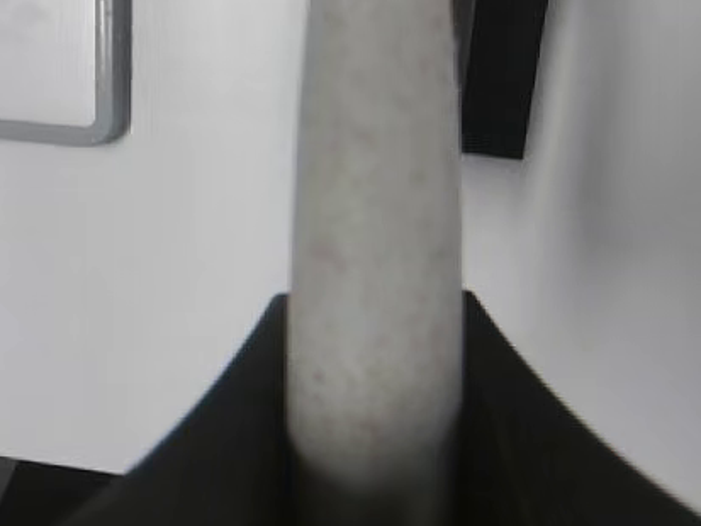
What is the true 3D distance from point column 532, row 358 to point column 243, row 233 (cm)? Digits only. 12.9
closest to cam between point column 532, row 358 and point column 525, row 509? point column 525, row 509
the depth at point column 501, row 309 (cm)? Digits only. 34.0
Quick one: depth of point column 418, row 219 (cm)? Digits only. 8.1
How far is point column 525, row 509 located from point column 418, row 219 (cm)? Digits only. 2.8
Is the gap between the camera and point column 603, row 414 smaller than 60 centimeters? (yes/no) Yes
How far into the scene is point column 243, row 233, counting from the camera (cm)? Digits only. 34.1
